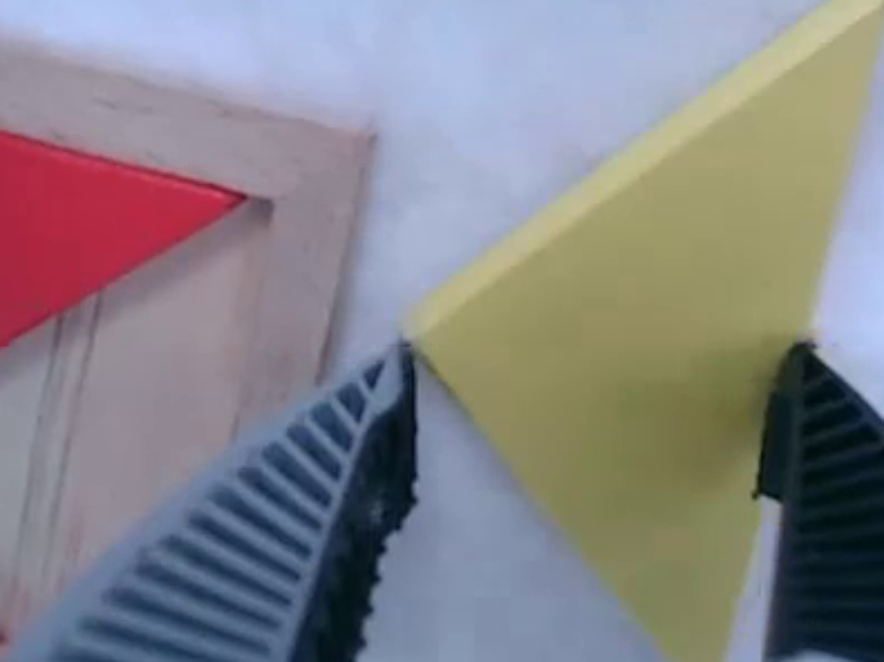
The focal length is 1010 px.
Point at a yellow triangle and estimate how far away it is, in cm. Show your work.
Position in the image: (612, 343)
Opposite edges: (485, 255), (799, 335)
Size in the image = √((799 − 485)² + (335 − 255)²) = 324 px
Physical size ≈ 3.9 cm
Depth = focal length × physical size / size in the image = 1010 × 3.9 / 324 = 12.2 cm
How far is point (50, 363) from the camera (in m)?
0.128
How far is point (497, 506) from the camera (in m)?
0.133
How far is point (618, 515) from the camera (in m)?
0.126
